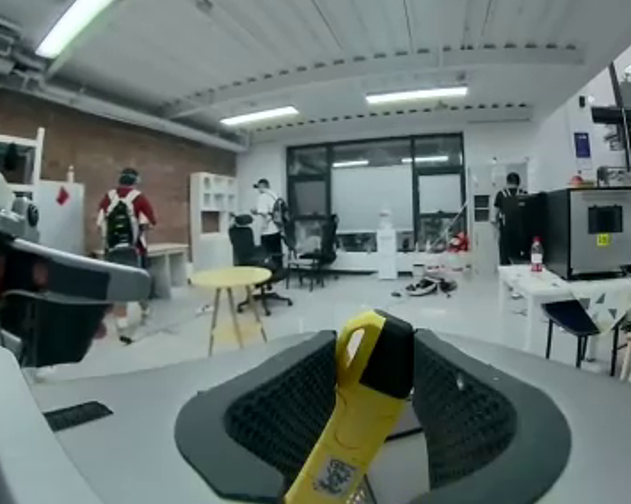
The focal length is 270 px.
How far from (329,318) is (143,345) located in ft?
6.066

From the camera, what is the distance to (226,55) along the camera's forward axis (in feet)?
7.964

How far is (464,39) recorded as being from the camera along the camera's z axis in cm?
185.1

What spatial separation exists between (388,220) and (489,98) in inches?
100.81

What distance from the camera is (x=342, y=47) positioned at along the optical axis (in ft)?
7.343

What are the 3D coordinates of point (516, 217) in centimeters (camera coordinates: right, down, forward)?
(135.0, -19.6, 149.0)

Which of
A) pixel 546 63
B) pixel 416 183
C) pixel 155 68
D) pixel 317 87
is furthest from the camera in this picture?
pixel 416 183

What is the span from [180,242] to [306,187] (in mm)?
2412

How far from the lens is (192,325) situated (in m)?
2.841

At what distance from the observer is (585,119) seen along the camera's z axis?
2714 millimetres

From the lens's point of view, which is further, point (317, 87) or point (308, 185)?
point (308, 185)

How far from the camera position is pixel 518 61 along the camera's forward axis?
1.795m

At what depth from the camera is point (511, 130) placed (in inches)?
131.70

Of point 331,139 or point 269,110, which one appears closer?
point 269,110

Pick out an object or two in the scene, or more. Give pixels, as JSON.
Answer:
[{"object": "yellow utility knife", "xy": [336, 462]}]

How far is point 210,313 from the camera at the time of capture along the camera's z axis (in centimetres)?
317.9

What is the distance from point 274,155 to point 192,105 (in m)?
1.857

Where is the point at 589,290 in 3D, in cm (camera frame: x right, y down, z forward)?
(125.2, 24.6, 87.5)
